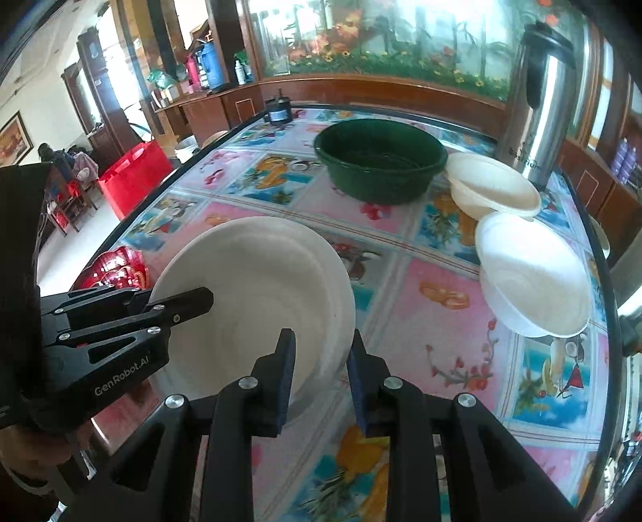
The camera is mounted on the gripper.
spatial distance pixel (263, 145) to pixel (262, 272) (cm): 37.7
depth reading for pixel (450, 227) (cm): 26.1
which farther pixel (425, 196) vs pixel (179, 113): pixel (179, 113)
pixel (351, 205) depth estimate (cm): 29.6
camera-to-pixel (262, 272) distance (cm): 16.2
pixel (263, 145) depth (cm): 43.5
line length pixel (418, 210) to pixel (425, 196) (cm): 3.4
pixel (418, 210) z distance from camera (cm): 28.1
